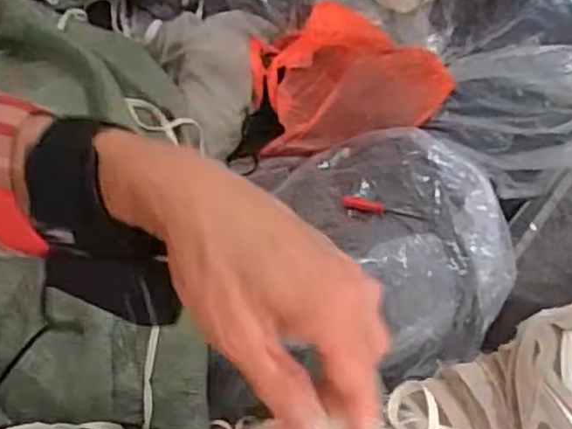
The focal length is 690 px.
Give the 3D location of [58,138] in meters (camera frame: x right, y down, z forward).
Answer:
(-0.094, -0.030, 0.291)

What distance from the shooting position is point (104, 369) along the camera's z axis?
690 millimetres

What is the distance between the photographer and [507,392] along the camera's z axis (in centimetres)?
51.3

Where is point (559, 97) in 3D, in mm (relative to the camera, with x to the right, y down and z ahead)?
(376, -155, 976)

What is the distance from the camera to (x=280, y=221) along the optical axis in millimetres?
274

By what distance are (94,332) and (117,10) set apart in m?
0.57

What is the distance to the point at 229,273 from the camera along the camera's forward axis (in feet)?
0.84

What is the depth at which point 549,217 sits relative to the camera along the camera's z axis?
2.817ft

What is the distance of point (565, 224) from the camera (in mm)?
850

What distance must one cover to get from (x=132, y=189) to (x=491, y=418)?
1.254 feet

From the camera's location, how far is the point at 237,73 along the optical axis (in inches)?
37.84

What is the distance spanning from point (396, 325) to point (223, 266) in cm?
53.1

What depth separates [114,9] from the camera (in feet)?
3.52

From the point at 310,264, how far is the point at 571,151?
71.4cm

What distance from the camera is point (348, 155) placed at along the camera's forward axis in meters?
0.88

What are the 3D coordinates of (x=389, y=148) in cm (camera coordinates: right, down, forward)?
(12.6, -7.5, 85.2)
